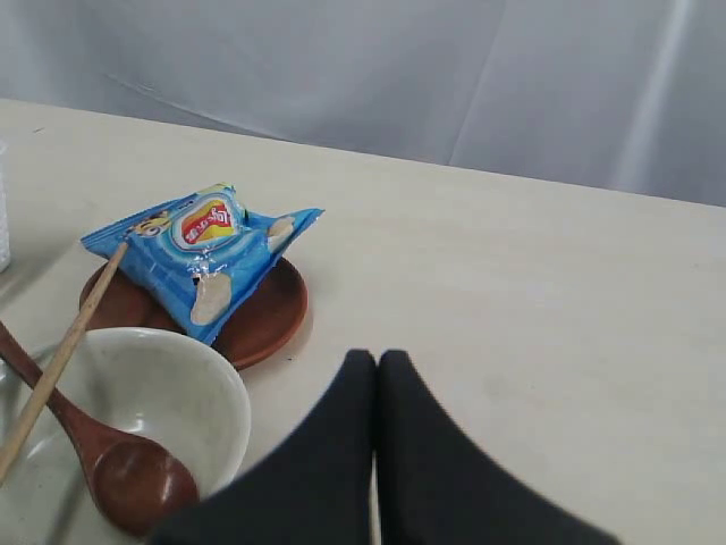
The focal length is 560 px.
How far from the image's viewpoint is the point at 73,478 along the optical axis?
0.281 metres

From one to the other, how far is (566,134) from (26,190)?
0.724 m

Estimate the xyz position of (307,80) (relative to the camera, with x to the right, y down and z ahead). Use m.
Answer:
(-0.086, -0.269, 0.889)

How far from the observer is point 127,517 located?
252 mm

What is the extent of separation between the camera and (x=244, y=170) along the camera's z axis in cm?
60.2

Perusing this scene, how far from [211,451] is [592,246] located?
42.5cm

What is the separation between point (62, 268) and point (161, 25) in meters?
0.567

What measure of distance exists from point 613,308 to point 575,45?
475 mm

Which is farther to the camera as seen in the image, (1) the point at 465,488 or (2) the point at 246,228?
(2) the point at 246,228

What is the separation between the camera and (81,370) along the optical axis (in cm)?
29.8

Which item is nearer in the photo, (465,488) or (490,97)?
(465,488)

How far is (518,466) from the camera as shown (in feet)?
1.098

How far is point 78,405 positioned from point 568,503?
273 millimetres

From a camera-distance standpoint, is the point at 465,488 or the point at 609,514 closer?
the point at 465,488

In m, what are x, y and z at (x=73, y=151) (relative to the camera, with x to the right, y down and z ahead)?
(-0.300, -0.102, 0.586)

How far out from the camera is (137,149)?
1.999 feet

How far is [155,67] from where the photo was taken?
902 mm

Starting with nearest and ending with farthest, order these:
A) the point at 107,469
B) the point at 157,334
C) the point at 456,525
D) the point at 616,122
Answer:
the point at 456,525
the point at 107,469
the point at 157,334
the point at 616,122

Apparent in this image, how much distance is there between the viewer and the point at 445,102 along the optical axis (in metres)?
0.868

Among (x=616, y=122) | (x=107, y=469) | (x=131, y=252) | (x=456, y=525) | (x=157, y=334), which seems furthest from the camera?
(x=616, y=122)

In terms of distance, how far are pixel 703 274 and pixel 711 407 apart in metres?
0.194

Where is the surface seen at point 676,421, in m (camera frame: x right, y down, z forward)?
(0.212, 0.116, 0.381)

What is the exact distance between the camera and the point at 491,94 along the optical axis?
2.786 feet
